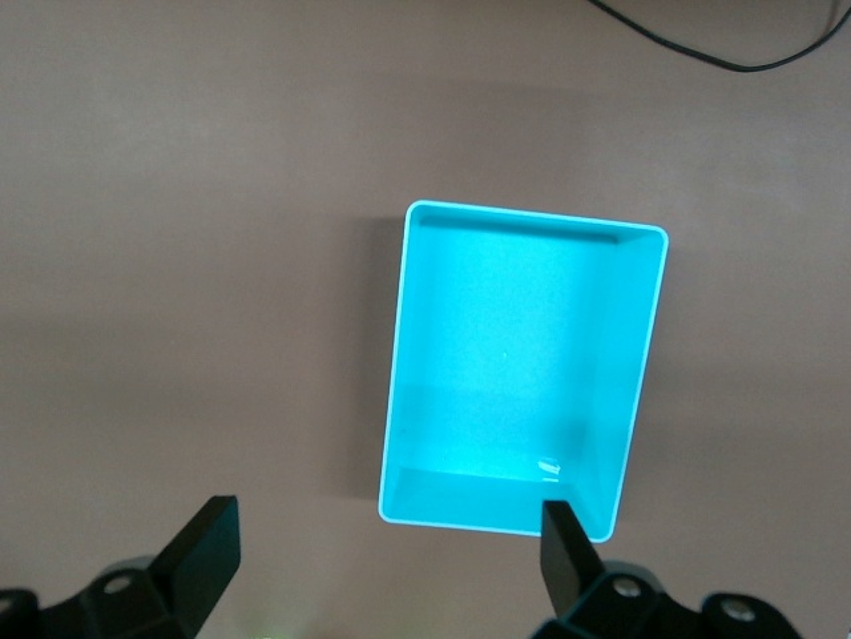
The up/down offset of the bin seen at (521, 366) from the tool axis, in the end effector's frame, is 1.4in down.
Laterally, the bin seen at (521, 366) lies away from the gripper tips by 4.6in right.
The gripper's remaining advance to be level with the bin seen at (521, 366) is 15.6in.
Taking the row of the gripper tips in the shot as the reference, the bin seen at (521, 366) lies above it.
